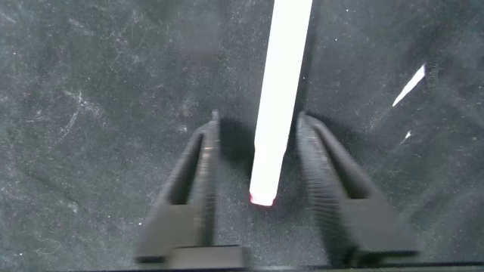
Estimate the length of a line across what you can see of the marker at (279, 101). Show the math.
Physical size ≈ 1.7 cm
Edges: (260, 98), (294, 104)
Size in the image = √((294 − 260)² + (104 − 98)²) = 35 px
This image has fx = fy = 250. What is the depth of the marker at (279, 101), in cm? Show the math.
Distance = focal length × physical size / size in the image = 250 × 1.7 / 35 = 12.1 cm
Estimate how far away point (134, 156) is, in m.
0.14
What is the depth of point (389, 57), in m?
0.12
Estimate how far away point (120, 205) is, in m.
0.14
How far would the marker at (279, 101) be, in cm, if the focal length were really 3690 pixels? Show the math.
Distance = focal length × physical size / size in the image = 3690 × 1.7 / 35 = 179.2 cm
